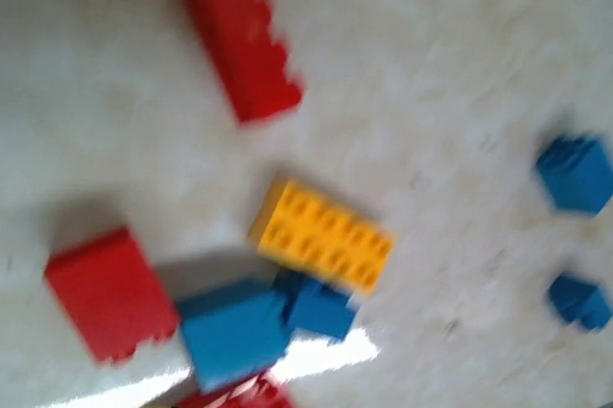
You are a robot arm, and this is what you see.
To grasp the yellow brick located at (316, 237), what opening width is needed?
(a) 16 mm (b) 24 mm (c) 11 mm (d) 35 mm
d
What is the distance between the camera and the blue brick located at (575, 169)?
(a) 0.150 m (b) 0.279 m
b
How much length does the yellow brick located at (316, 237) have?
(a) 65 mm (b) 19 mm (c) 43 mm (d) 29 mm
a
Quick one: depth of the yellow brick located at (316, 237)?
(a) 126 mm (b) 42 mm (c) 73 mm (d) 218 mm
d
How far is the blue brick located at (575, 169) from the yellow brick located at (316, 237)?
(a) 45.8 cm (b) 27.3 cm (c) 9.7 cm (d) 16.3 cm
d
